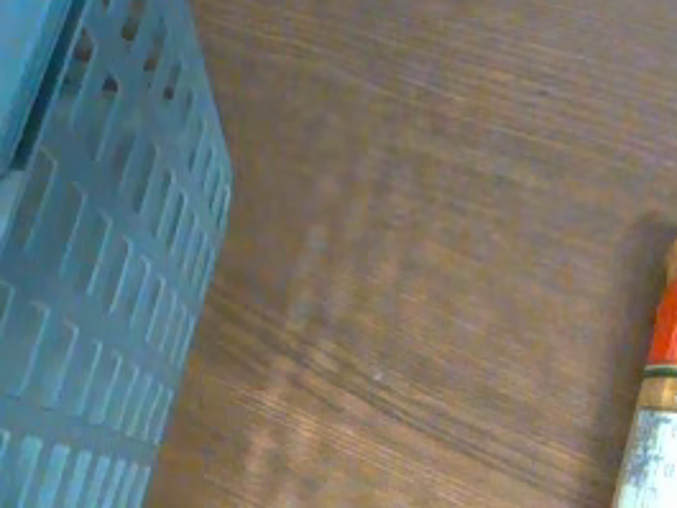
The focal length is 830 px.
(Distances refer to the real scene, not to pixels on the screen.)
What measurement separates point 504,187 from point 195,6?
21.8cm

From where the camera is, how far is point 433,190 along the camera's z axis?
1.481ft

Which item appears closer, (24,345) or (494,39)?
(24,345)

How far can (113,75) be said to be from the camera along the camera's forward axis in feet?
0.733

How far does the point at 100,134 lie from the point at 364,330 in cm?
23.3

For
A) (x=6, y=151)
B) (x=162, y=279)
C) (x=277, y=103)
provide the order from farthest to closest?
(x=277, y=103)
(x=162, y=279)
(x=6, y=151)

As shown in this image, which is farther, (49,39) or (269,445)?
(269,445)

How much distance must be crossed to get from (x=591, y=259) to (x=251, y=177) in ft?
0.593

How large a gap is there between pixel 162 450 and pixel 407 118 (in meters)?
0.222

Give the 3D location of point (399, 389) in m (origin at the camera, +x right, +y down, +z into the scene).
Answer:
(0.029, 0.068, 0.417)

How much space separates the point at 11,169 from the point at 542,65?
36.0cm

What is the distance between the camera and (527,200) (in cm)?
44.3

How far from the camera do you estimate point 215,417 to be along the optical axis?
42.2 cm

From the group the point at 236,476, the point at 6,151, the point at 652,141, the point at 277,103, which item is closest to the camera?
the point at 6,151

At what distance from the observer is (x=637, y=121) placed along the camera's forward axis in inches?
17.74

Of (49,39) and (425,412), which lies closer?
(49,39)

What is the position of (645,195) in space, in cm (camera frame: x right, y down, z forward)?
(14.7, -2.7, 43.7)

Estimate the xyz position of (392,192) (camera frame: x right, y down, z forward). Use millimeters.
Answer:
(26, -32, 454)

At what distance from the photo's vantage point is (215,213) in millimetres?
417

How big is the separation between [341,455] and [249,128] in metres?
0.192

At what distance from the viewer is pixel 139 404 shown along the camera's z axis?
32.9cm

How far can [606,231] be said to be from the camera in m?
0.432

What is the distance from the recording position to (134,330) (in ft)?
0.974
